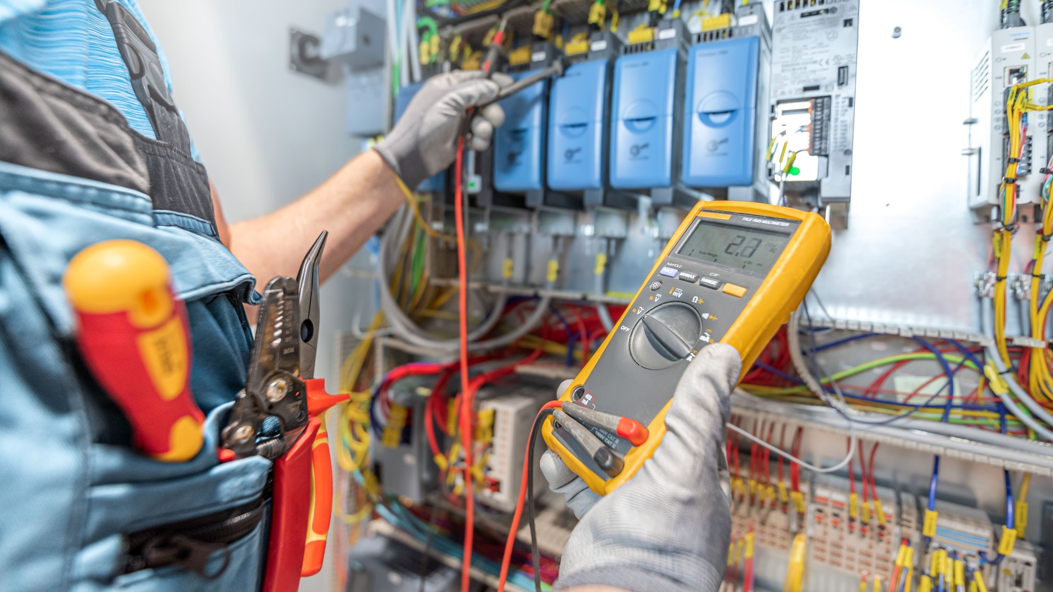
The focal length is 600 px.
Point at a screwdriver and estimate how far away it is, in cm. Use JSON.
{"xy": [138, 343], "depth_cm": 23.4}
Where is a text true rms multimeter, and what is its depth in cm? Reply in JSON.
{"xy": [677, 322], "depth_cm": 40.1}
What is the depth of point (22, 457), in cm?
25.0
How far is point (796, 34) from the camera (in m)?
0.471
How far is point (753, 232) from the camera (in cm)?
40.9
